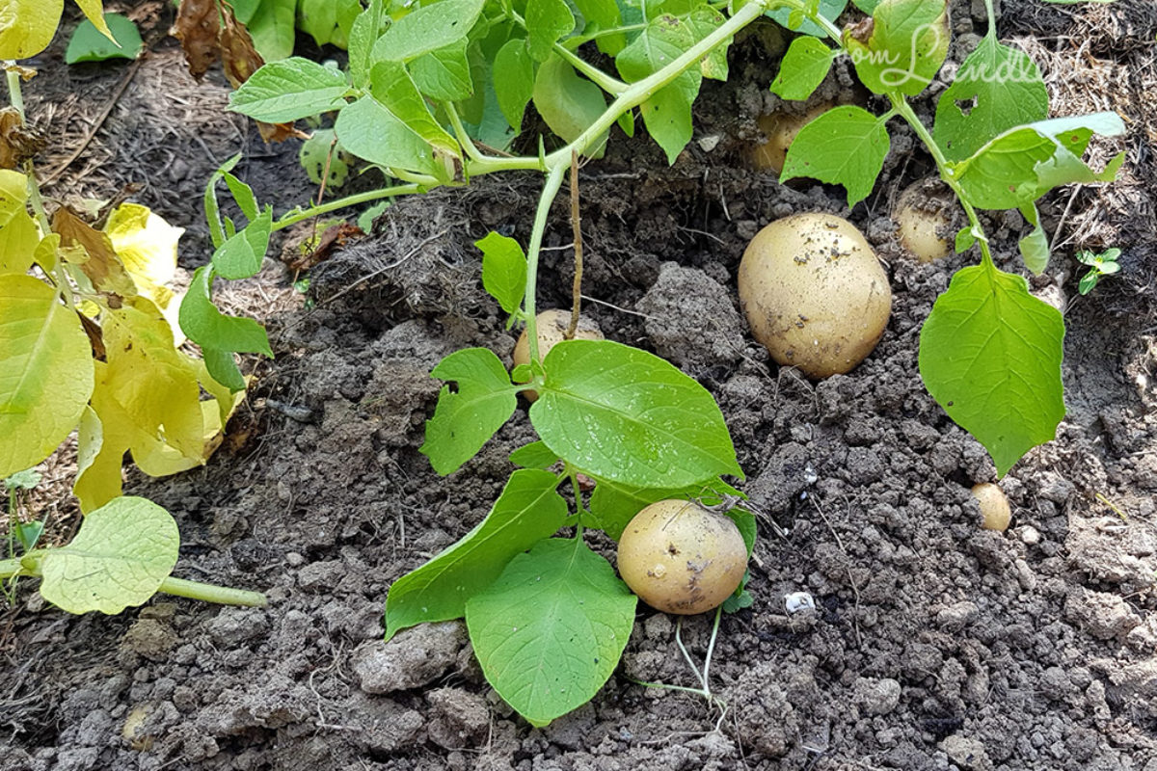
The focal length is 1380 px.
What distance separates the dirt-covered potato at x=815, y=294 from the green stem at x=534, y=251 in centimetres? Approximately 15.3 centimetres.
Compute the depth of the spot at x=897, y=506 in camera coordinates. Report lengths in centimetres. Approximately 63.0 centimetres.
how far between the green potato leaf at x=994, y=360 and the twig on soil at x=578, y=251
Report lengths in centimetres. Approximately 18.1 centimetres.
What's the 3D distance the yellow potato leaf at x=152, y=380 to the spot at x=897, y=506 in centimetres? Approximately 34.7 centimetres.
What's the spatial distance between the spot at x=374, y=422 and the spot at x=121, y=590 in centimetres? Approximately 15.1 centimetres.
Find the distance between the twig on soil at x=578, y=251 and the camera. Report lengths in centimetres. Approximately 58.9 centimetres.
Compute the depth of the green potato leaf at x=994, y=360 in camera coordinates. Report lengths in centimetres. Approximately 57.9 centimetres.
